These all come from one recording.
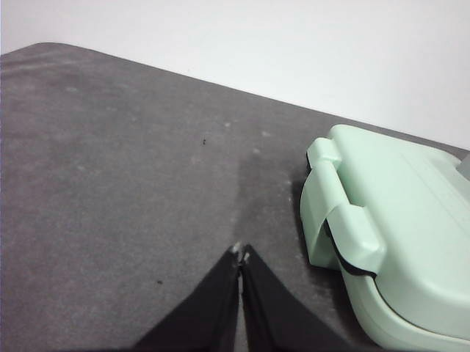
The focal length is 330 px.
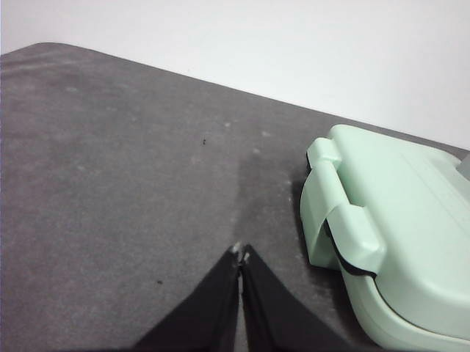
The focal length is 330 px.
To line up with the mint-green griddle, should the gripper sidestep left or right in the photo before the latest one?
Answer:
Right.
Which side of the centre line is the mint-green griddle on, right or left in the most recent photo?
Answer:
Right.
